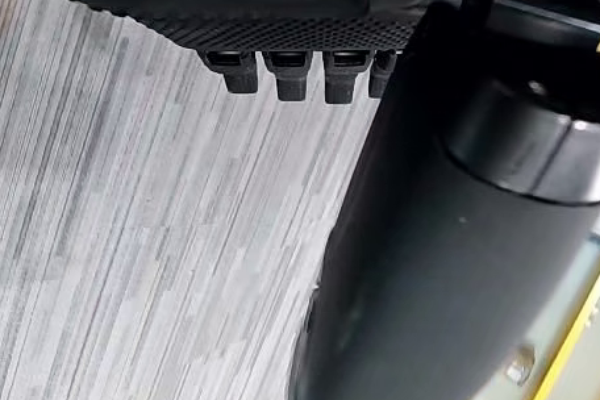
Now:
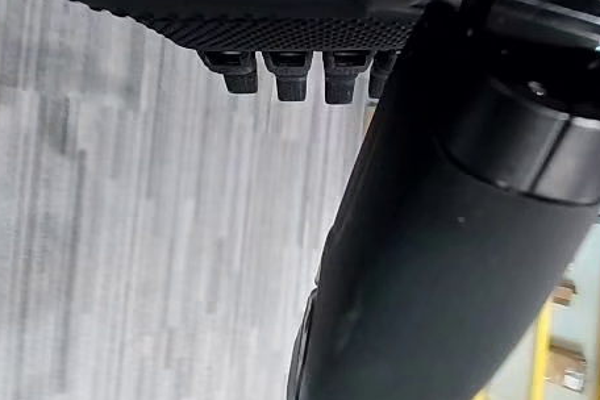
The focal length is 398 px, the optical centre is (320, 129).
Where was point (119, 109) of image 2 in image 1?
hidden
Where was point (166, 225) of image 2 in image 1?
[186, 132]
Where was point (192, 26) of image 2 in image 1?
on the gripper
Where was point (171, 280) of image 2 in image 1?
[179, 183]
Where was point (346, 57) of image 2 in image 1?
on the gripper
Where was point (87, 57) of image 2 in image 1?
out of view
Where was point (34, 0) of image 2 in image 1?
out of view
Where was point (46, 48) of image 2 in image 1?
out of view
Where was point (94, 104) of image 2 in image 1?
out of view
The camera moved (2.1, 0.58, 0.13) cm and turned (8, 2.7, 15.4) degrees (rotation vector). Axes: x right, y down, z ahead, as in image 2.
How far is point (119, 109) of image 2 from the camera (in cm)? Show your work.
Match in image 1: hidden, so can't triangulate
Depth by eye ≈ 76.0 cm
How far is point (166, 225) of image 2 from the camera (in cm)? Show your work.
Match in image 1: (186, 132)
Lens distortion: small
Without the rotation = (186, 132) rotated by (-8, -2.7, -15.4) degrees = (176, 227)
Disparity in x = 176 − 166 = 10 px
Pixels from centre = 176 − 320 = -144 px
Depth = (focal length × move right − pixels from centre × move ahead) / disparity = (398 × 2.1 − (-144) × 0.13) / 10 = (835.8 − (-18.72)) / 10 = 854.52 / 10 = 85.5 cm
